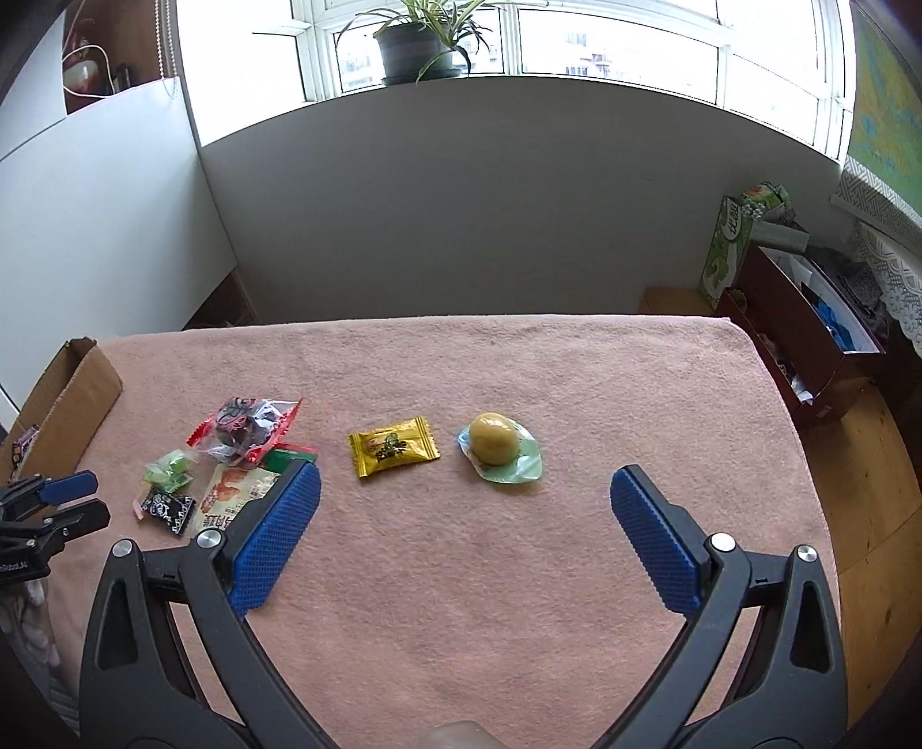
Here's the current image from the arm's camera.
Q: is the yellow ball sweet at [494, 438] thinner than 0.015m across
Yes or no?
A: no
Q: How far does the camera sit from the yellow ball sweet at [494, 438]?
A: 0.180m
